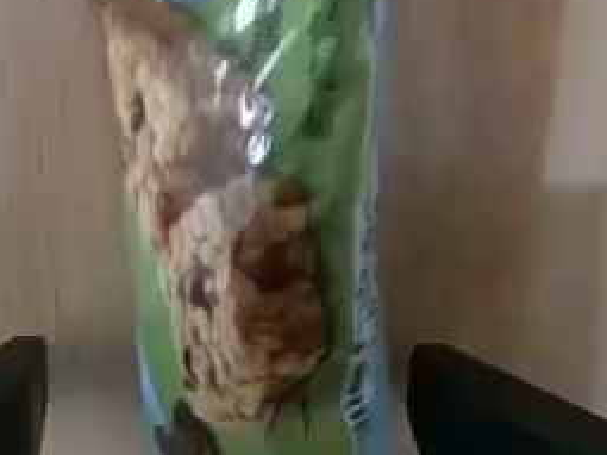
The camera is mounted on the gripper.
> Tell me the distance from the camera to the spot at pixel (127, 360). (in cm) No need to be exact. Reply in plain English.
I'd say 12 centimetres.
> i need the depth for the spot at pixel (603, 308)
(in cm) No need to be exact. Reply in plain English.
Approximately 13 centimetres.
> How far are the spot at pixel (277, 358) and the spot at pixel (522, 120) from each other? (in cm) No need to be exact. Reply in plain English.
Approximately 6 centimetres.
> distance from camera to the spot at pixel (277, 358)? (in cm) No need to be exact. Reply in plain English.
Close to 9 centimetres.
